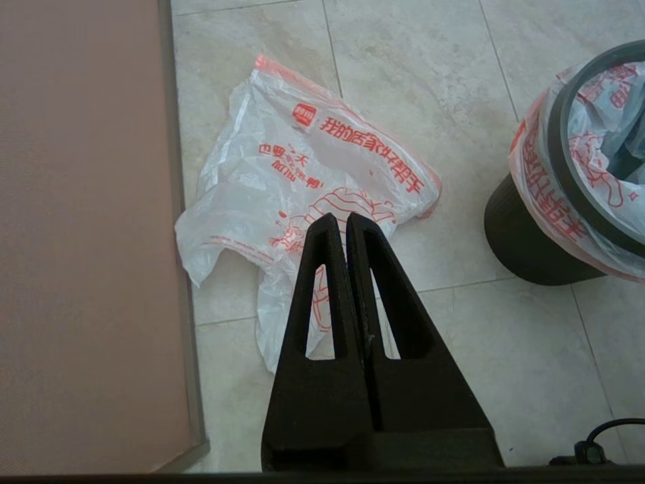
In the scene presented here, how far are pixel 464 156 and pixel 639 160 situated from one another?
0.898ft

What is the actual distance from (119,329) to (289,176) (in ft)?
1.228

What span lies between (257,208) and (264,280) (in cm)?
11.2

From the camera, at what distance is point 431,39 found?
0.904 metres

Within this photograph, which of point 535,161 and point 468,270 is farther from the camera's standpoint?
point 468,270

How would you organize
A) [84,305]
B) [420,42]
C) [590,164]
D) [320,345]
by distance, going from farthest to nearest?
1. [420,42]
2. [320,345]
3. [590,164]
4. [84,305]

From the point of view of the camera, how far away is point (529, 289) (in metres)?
0.722

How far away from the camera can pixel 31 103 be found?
1.232 ft

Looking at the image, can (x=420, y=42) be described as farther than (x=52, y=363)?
Yes

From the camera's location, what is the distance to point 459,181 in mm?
794

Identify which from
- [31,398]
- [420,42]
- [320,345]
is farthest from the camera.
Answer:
[420,42]

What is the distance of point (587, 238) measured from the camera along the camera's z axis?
0.466 m

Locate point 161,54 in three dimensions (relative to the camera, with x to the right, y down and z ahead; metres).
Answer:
(-0.286, -0.333, 0.773)

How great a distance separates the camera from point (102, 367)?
16.93 inches

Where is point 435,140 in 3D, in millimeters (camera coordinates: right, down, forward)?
(204, -187, 821)

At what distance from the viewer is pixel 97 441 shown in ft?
1.345

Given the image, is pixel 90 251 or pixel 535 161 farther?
pixel 535 161

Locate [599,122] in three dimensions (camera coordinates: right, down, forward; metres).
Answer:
(0.315, -0.136, 0.516)

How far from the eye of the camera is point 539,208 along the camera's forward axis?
0.500 metres

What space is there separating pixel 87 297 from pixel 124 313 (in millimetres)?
73

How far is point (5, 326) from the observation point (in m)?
0.313

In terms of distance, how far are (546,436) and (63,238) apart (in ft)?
2.266

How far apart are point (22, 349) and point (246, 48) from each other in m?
0.727
